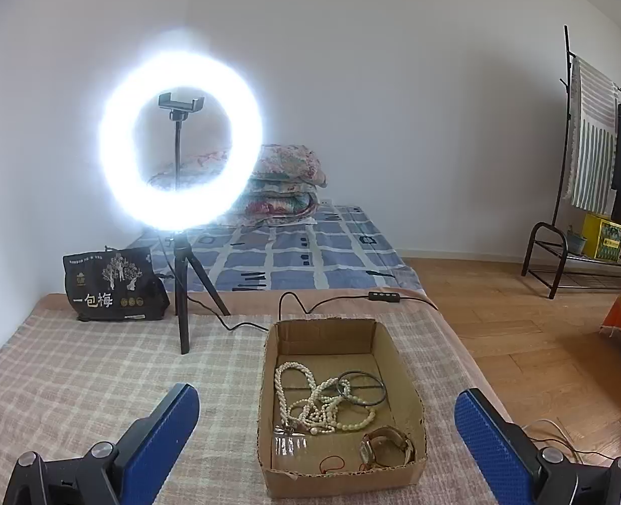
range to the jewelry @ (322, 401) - 378 millimeters
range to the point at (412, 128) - 1612 millimeters
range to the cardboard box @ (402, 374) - 360 millimeters
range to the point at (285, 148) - 1196 millimeters
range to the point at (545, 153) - 1610 millimeters
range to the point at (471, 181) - 1711 millimeters
